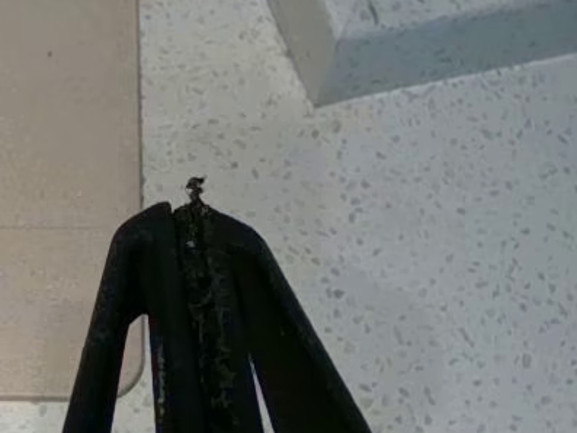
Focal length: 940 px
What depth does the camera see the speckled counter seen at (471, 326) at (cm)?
~31.8 centimetres.
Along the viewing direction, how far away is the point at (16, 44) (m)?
~0.336 metres.
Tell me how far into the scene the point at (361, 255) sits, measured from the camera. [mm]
~323 millimetres.
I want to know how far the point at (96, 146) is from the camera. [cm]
~32.2 centimetres.
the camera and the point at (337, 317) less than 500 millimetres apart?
Yep.
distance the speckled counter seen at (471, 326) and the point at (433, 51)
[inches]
~4.0 inches.
